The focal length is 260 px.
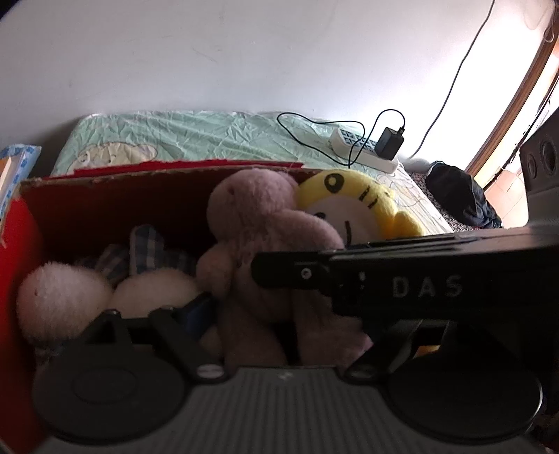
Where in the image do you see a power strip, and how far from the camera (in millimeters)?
(366, 151), 547 millimeters

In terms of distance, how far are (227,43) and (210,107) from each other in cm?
15.5

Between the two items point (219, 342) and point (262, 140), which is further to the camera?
point (262, 140)

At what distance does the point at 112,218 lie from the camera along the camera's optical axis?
169 mm

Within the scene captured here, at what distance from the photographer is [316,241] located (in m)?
0.138

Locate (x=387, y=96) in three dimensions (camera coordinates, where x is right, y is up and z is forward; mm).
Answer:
(303, 414, 672)

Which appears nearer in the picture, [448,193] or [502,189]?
[448,193]

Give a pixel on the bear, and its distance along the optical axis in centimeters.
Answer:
[259, 224], 15.2 centimeters

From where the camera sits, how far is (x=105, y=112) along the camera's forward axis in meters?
0.403

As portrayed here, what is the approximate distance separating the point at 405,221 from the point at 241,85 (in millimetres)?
497

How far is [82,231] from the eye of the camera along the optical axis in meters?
0.163

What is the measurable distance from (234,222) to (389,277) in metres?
0.109

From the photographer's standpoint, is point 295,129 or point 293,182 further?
point 295,129

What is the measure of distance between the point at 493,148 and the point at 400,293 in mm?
1575

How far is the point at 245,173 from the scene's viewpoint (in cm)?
16.5

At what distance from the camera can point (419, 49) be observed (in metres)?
0.551

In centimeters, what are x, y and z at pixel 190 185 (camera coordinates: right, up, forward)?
(-7.3, 3.5, 18.3)

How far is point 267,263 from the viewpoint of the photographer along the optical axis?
0.412ft

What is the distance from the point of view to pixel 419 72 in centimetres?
62.6

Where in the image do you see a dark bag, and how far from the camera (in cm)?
(458, 192), 82.5 cm
